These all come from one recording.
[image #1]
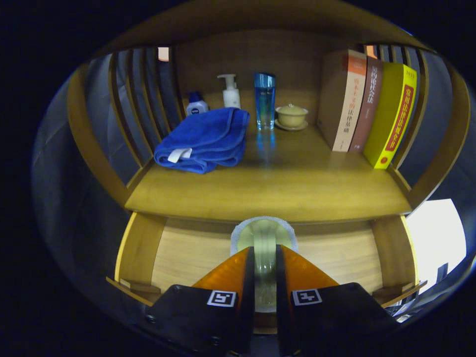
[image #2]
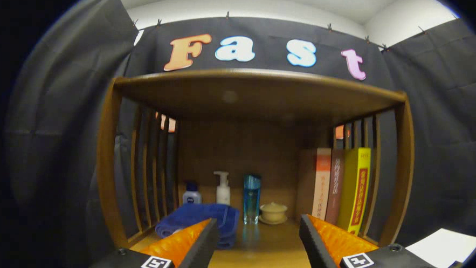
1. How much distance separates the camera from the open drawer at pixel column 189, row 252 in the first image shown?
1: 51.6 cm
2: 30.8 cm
2
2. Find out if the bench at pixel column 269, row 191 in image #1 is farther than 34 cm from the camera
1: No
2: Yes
1
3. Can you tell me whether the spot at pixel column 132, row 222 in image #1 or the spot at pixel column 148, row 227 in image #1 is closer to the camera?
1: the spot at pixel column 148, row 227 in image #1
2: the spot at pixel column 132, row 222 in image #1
2
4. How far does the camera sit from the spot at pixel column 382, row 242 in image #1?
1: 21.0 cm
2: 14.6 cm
1
